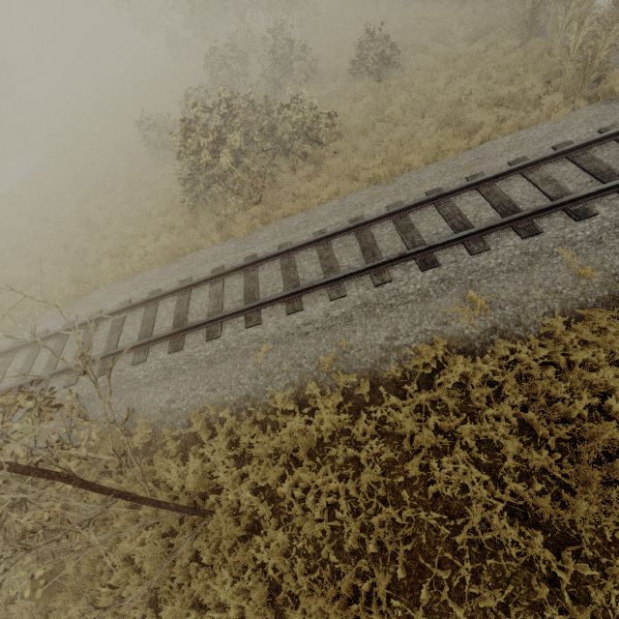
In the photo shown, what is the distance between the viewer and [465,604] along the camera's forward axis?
402 centimetres

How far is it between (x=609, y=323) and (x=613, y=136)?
496cm

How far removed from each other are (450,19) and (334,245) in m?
15.7

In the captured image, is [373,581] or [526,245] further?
[526,245]

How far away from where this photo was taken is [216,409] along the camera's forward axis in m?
6.60

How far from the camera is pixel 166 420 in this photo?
22.2 ft

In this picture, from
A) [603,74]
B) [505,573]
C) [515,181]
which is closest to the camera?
[505,573]

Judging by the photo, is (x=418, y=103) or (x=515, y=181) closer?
(x=515, y=181)

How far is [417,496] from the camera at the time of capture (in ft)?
16.3

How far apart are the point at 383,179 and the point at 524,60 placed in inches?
316

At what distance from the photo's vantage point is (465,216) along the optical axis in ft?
23.3

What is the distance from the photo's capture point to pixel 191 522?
5.75 meters

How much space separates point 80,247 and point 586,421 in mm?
17414

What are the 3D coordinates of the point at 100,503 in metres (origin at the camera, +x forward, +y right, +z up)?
(6.16, -4.17, -3.86)

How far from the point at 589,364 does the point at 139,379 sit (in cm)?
899

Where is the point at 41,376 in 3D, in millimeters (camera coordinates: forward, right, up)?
(3291, -2854, -715)

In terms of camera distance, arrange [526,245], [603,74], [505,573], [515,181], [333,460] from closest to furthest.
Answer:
[505,573], [333,460], [526,245], [515,181], [603,74]

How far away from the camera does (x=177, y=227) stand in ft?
38.3

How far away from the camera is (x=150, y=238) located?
1147 centimetres

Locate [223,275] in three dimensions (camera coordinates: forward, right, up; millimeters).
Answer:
(8531, -2359, 946)

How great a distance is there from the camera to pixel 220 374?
22.7 feet

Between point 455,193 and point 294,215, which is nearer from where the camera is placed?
point 455,193
